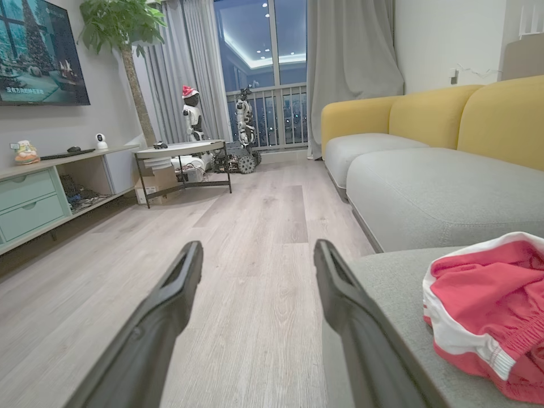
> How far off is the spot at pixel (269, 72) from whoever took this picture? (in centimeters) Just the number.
373.2
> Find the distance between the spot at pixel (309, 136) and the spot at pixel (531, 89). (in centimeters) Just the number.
260.6
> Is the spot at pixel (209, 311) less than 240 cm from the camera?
yes
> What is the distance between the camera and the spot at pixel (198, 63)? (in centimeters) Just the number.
346.4
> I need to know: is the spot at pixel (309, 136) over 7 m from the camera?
no
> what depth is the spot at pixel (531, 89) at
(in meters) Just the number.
1.105
